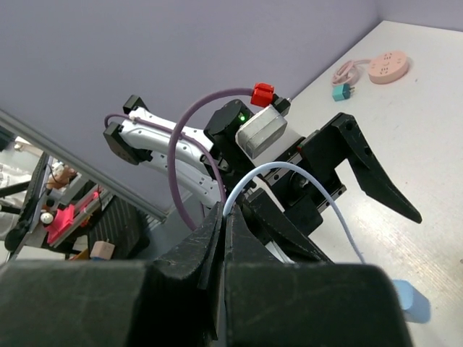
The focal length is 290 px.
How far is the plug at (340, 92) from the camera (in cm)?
87.0
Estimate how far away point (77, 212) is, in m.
1.44
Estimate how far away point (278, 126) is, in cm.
25.2
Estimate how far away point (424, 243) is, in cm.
51.7
